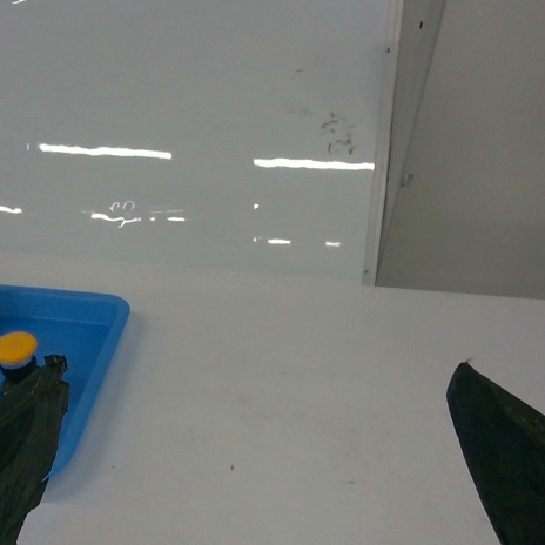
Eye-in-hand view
Does the yellow cap fit in 5 centimetres of space side to side? Answer in JSON. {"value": true}
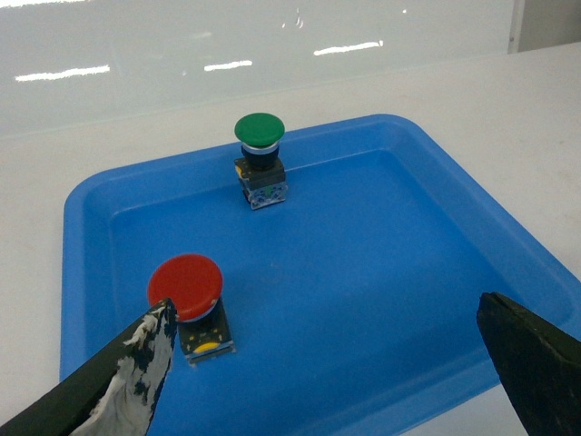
Does the green button at (259, 131) fit in 7 centimetres of space side to side? Answer in JSON. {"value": true}
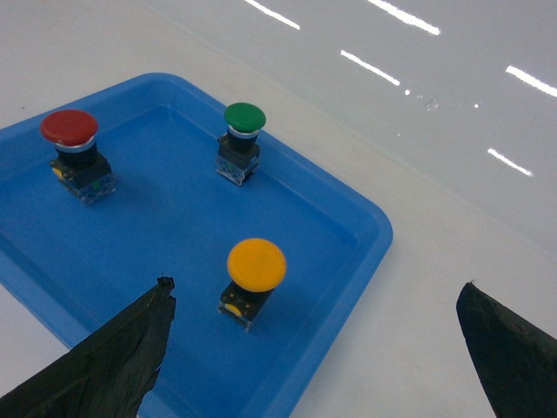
Does the yellow button at (256, 260) fit in 2 centimetres of space side to side? Answer in JSON. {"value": false}
